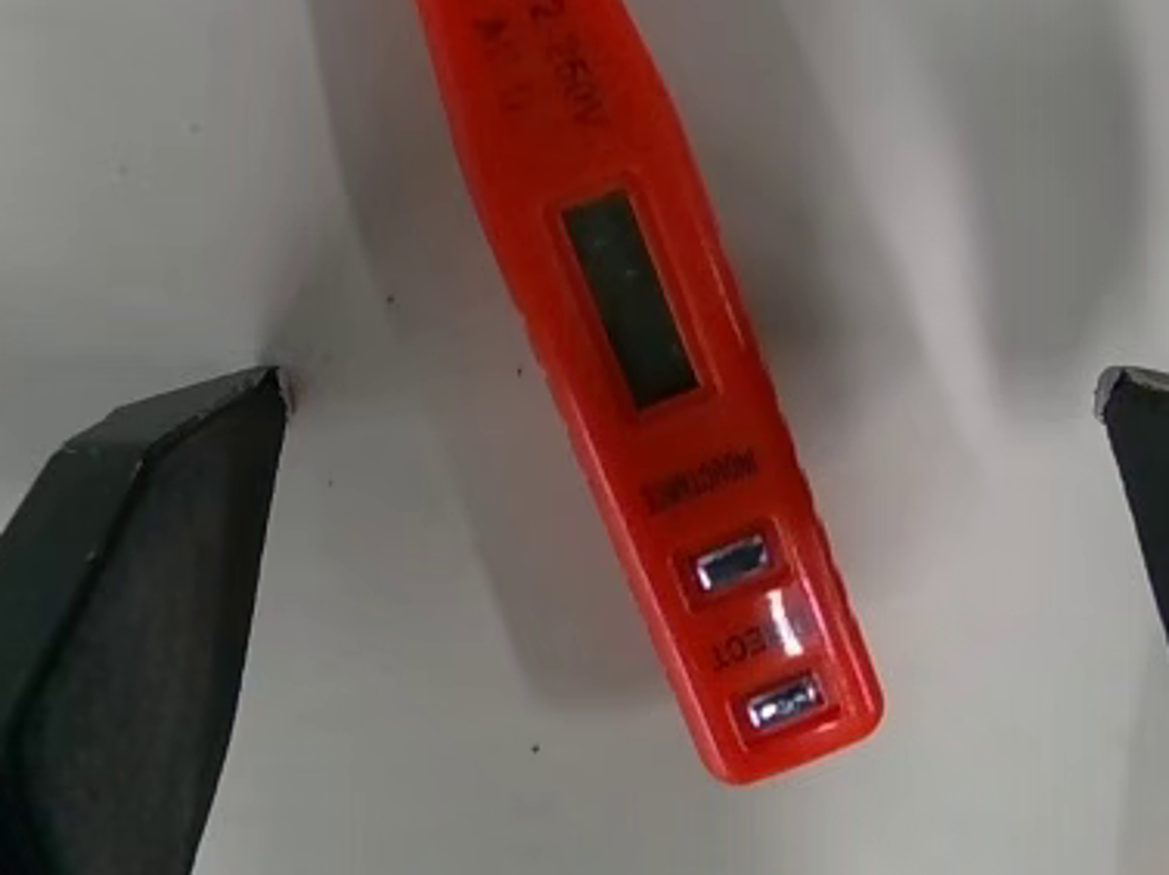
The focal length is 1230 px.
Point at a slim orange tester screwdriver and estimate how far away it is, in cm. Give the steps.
Pixel: (593, 209)
Edge pixels: (477, 214), (682, 134)
Size in the image = sqrt((682 - 477)^2 + (214 - 134)^2) = 220 px
True size: about 1.6 cm
Distance from the camera = focal length * true size / size in the image = 1230 * 1.6 / 220 = 8.9 cm
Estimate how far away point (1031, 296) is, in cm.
10.8
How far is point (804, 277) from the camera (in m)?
0.10
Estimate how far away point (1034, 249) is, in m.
0.11
